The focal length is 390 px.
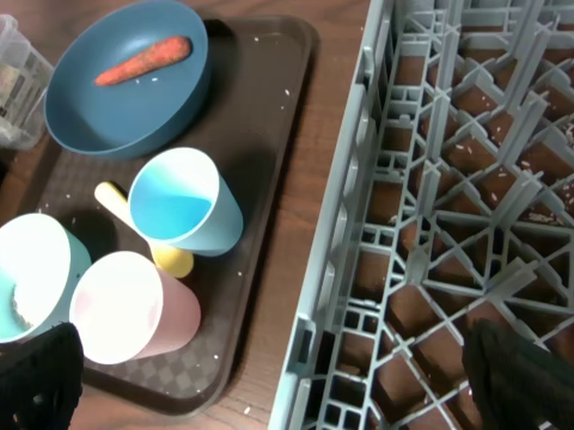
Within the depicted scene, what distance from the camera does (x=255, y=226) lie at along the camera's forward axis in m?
0.348

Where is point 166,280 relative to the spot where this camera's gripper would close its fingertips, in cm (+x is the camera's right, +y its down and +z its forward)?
(-8.1, 1.2, 18.0)

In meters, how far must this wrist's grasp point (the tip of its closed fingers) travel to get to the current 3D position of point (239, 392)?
0.238

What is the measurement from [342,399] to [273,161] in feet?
0.688

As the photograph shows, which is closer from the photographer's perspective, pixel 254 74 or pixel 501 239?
pixel 501 239

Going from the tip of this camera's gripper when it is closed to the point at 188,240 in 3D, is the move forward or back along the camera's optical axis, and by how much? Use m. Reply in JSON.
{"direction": "forward", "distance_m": 0.182}

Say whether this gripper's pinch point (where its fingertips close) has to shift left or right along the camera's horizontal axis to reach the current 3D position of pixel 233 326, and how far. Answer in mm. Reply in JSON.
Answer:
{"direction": "left", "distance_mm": 39}

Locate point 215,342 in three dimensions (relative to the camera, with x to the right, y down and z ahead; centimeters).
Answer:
(-5.9, 10.6, 32.0)

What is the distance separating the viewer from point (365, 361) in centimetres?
28.6

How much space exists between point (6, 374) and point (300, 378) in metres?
0.168

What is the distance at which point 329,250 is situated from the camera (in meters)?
0.231

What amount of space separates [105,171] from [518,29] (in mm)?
412

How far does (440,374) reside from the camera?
0.275 metres

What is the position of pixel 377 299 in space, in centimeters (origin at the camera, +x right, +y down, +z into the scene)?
(6.8, 6.4, 30.0)

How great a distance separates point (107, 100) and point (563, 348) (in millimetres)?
491

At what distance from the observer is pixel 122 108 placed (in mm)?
441

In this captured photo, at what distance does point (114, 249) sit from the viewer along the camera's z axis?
37.8cm

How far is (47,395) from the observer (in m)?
0.081

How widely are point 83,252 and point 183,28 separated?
0.893 ft

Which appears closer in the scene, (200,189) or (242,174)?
(200,189)

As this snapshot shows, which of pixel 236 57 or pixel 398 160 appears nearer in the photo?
pixel 398 160

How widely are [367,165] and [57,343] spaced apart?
258 mm

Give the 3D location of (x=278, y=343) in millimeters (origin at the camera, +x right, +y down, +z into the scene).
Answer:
(-7, 103, 311)

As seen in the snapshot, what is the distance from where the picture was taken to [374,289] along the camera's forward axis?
304mm

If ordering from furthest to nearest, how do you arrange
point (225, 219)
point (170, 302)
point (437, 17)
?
point (437, 17) → point (225, 219) → point (170, 302)

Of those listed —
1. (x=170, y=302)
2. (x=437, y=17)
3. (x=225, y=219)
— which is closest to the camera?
(x=170, y=302)

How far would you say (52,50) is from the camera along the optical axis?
52.5cm
